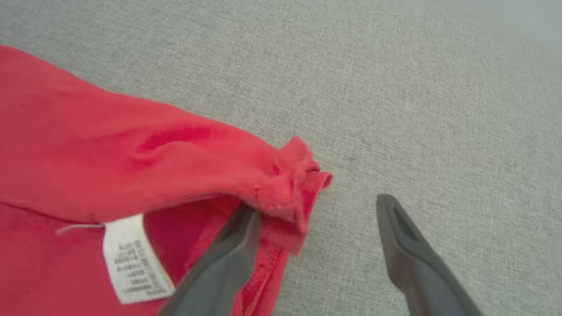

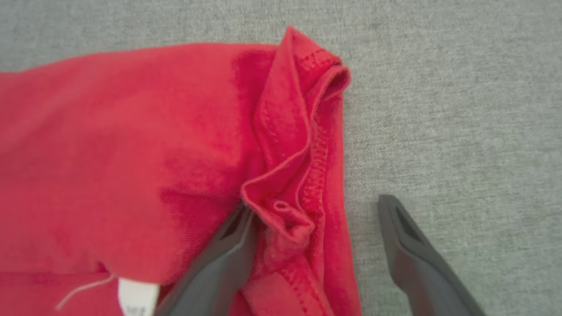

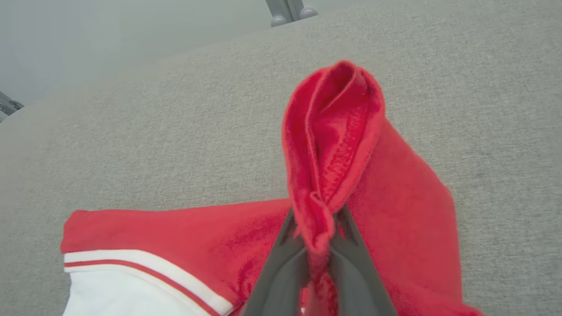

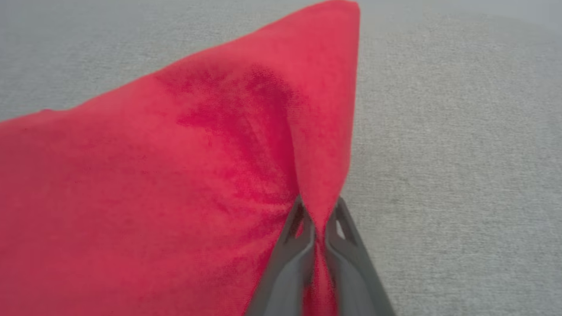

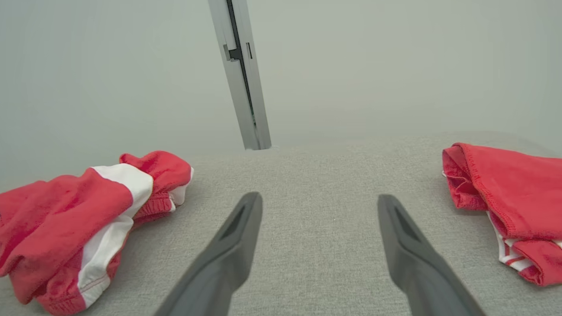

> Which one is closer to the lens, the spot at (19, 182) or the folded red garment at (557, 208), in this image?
That would be the folded red garment at (557, 208).
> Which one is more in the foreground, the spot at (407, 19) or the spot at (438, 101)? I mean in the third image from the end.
The closer one is the spot at (438, 101).
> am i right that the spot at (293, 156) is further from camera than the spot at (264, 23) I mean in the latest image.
No
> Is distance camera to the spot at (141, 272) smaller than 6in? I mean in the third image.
No
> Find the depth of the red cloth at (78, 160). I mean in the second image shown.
3.9in or so.
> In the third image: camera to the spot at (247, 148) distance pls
Close to 10.3in.
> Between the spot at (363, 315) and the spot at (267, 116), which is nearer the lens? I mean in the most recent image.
The spot at (363, 315) is nearer.
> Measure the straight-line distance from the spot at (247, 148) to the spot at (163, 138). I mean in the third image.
Straight line: 4.2in.
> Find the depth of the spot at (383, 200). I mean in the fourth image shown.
Somewhere near 6.7in.
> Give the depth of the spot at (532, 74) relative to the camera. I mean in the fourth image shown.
Around 9.7in.
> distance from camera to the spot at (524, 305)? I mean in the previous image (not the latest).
I'd estimate 5.3in.
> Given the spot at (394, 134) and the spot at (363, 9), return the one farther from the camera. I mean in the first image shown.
That would be the spot at (363, 9).
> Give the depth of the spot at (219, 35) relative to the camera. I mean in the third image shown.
That's 28.9in.
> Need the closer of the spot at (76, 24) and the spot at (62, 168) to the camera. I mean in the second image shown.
The closer one is the spot at (62, 168).
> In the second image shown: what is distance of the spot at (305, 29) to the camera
Looks like 4.9in.
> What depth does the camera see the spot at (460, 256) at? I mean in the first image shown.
Close to 6.2in.
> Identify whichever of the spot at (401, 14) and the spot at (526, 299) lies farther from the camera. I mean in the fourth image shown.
The spot at (401, 14) sits farther back.
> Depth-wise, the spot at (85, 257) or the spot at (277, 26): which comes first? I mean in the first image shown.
The spot at (85, 257), by the look of it.
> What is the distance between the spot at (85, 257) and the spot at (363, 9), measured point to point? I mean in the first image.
10.7in
